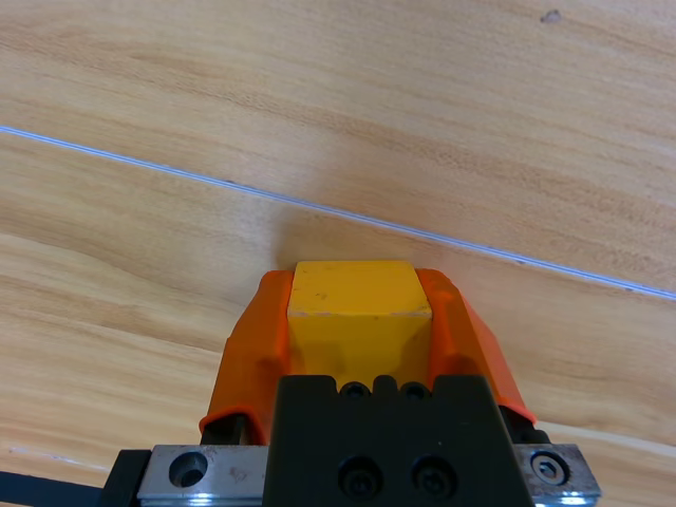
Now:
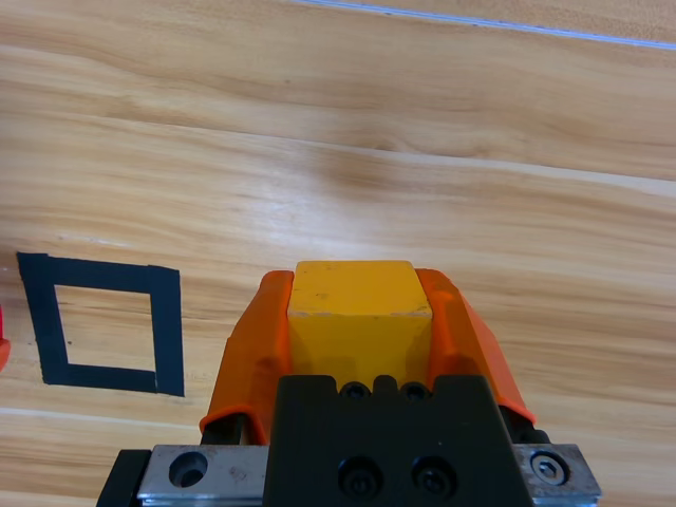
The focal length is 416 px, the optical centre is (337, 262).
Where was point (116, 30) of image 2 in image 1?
[133, 227]
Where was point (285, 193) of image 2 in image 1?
hidden
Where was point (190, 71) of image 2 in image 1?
[231, 289]
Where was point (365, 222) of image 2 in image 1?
hidden
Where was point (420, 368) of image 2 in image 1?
moved
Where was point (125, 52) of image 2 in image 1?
[140, 254]
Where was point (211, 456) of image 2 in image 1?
on the gripper
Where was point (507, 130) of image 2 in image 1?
[639, 405]
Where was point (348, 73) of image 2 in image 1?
hidden
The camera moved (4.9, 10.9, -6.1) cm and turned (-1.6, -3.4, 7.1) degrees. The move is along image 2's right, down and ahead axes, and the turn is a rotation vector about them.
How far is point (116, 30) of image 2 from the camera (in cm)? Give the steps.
Match in image 1: (133, 227)
Lens distortion: small
With the camera's turn undone = (133, 227) rotated by (1.6, 3.4, -7.1) degrees = (159, 240)
Parallax in y = 240 - 30 = 210 px
Pixels from centre = 240 - 262 = -22 px
Depth = (focal length · move down - pixels from centre · move ahead) / parallax = (416 · 10.9 - (-22) · (-6.1)) / 210 = (4534.4 - 134.2) / 210 = 4400.2 / 210 = 21.0 cm
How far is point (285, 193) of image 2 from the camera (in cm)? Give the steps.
Match in image 1: hidden, so can't triangulate
Depth by eye ≈ 23.9 cm
